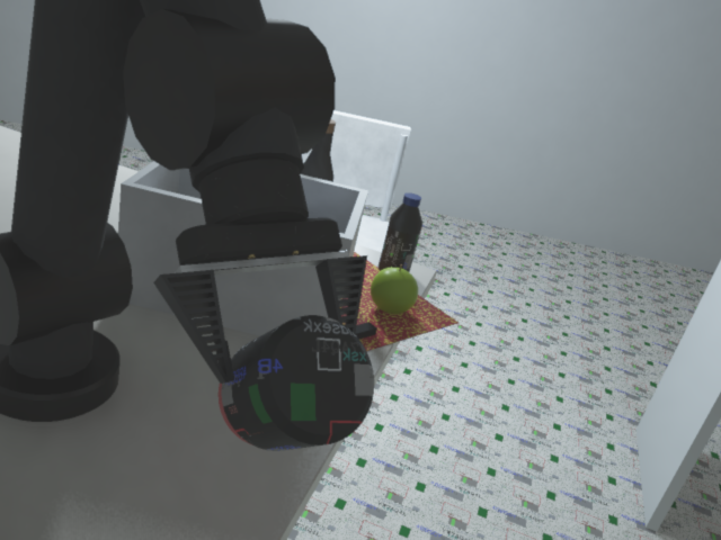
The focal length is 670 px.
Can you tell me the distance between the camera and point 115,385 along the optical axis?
729 mm

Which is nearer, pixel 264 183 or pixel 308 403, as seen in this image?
pixel 308 403

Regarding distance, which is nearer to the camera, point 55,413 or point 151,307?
point 55,413

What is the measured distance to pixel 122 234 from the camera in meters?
0.858

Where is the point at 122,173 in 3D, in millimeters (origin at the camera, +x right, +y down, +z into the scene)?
(-477, -193, 1319)

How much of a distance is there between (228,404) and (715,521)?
2.273 meters

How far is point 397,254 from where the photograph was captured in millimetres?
1137

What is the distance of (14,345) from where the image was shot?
0.669 metres

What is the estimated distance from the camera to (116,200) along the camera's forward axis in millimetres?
1197

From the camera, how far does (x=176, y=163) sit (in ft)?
1.546

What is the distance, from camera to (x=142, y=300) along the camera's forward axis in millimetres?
896

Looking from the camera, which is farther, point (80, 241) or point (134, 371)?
point (134, 371)

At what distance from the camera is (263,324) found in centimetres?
89.1

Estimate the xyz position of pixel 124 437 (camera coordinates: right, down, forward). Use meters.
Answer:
(-0.243, 0.172, 0.679)

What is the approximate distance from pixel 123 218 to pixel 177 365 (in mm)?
204

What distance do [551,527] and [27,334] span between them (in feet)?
5.901

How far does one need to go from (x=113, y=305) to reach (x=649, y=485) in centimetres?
204.7

